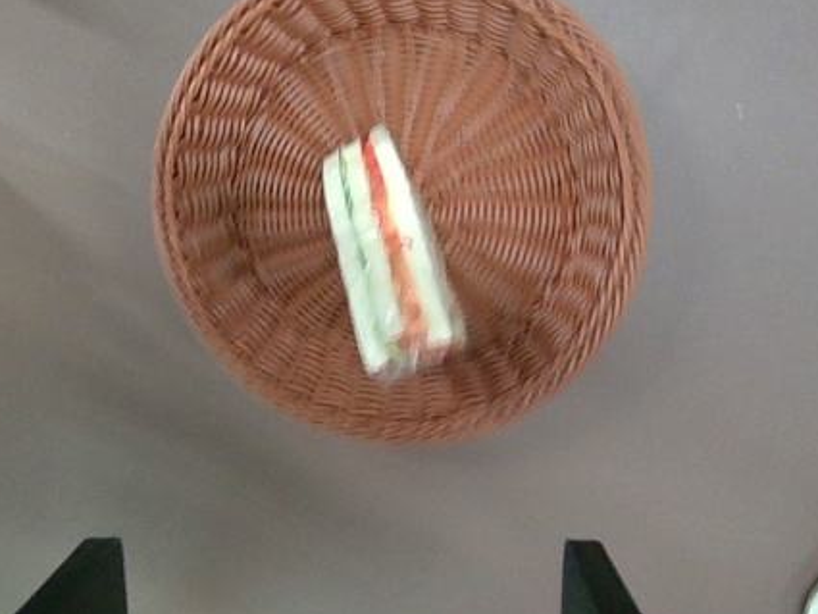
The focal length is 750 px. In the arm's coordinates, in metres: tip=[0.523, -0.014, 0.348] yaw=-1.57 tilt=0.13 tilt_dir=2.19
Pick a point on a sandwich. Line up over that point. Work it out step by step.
Sandwich: pixel (391, 260)
Spot straight below the gripper: (426, 304)
Gap right in the picture ≈ -0.020 m
Gap up in the picture ≈ 0.019 m
Picture right, in the arm's axes = (cos(yaw), sin(yaw)) = (cos(-1.57), sin(-1.57)) = (0.001, -1.000)
Picture up, in the arm's axes = (-sin(yaw), cos(yaw)) = (1.000, 0.001)
Move = gap right × picture right + gap up × picture up = -0.020 × (0.001, -1.000) + 0.019 × (1.000, 0.001) = (0.019, 0.020) m
Goal = tip + move = (0.523, -0.014) + (0.019, 0.020) = (0.542, 0.006) m
Distance to move = √(0.019² + 0.020²) = 0.028 m
Lined up to begin with (within 0.02 m)? 0.028 ≥ 0.02, so no
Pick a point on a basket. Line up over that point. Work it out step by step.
Basket: pixel (555, 126)
Spot straight below the gripper: (426, 304)
Gap right in the picture ≈ 0.072 m
Gap up in the picture ≈ 0.089 m
Picture right, in the arm's axes = (cos(yaw), sin(yaw)) = (cos(-1.57), sin(-1.57)) = (0.001, -1.000)
Picture up, in the arm's axes = (-sin(yaw), cos(yaw)) = (1.000, 0.001)
Move = gap right × picture right + gap up × picture up = 0.072 × (0.001, -1.000) + 0.089 × (1.000, 0.001) = (0.089, -0.072) m
Goal = tip + move = (0.523, -0.014) + (0.089, -0.072) = (0.612, -0.086) m
Distance to move = √(0.089² + (-0.072)²) = 0.114 m
Lined up to begin with (within 0.02 m)? 0.114 ≥ 0.02, so no
